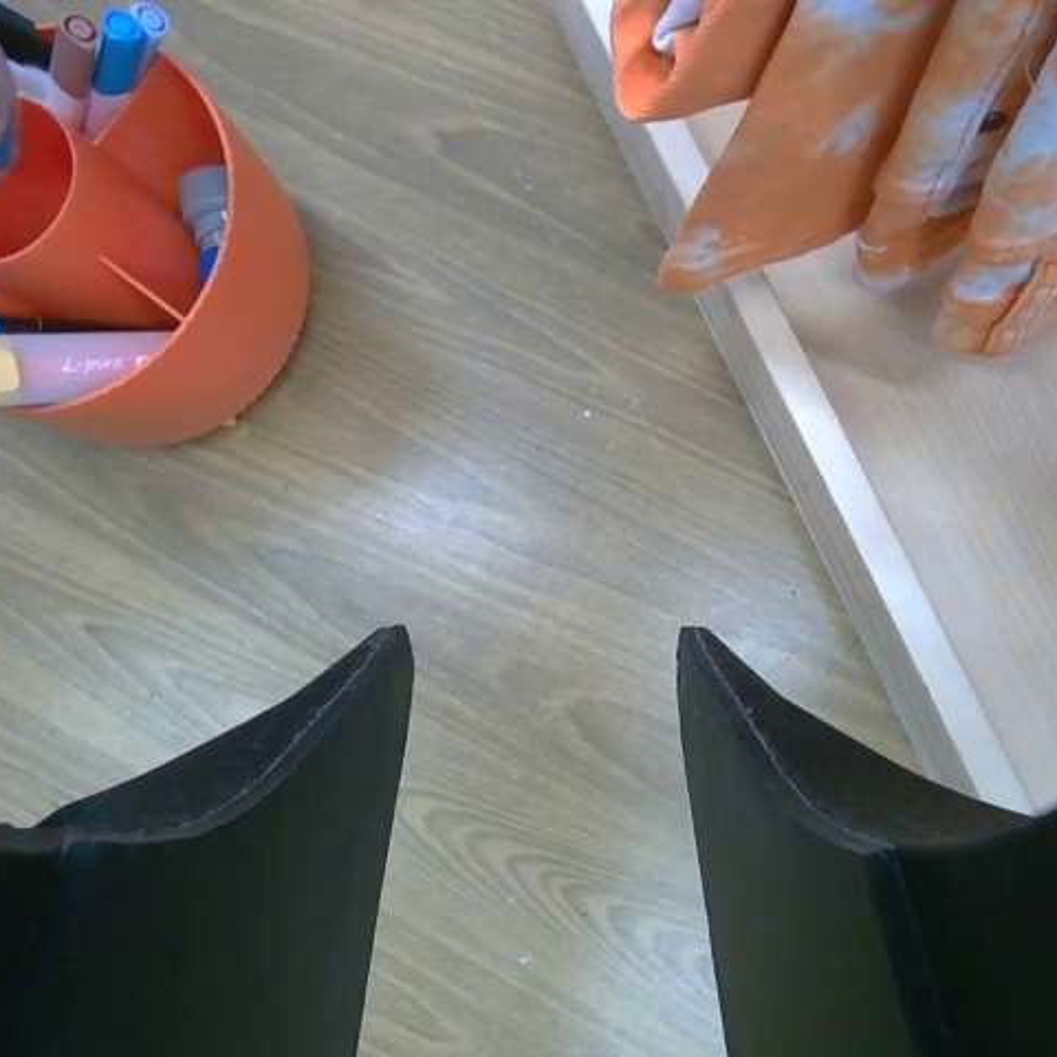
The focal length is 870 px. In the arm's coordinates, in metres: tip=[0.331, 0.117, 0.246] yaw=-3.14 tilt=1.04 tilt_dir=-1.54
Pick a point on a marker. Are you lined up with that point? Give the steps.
Marker: at (122, 38)
Spot straight below the gripper: (586, 670)
Error right in the image ≈ -0.149 m
Error up in the image ≈ 0.207 m
Image right, in the arm's axes = (cos(yaw), sin(yaw)) = (cos(-3.14), sin(-3.14)) = (-1.000, -0.002)
Image up, in the arm's axes = (-sin(yaw), cos(yaw)) = (0.002, -1.000)
Move = error right · image right + error up · image up = -0.149 · (-1.000, -0.002) + 0.207 · (0.002, -1.000) = (0.149, -0.207) m
Goal = tip + move = (0.331, 0.117) + (0.149, -0.207) = (0.480, -0.090) m
Length of the move = √(0.149² + (-0.207)²) = 0.255 m
Lined up (within 0.02 m)? 0.255 ≥ 0.02, so no
